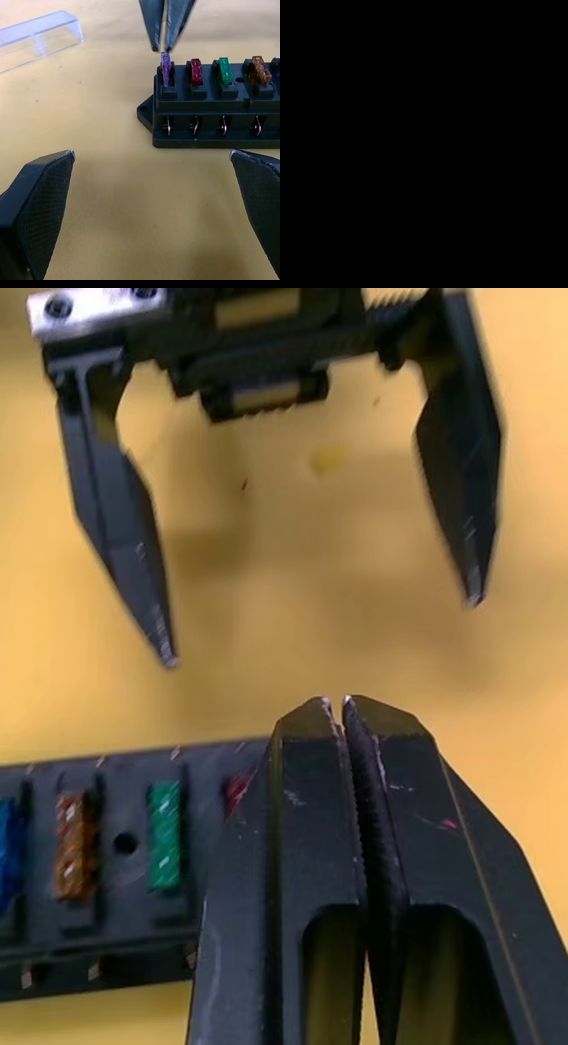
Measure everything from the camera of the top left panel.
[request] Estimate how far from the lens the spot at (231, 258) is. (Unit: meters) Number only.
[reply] 0.091
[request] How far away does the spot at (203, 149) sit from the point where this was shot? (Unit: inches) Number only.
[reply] 5.2
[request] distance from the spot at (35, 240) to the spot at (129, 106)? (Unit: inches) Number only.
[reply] 4.3
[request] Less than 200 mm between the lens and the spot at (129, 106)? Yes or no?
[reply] yes
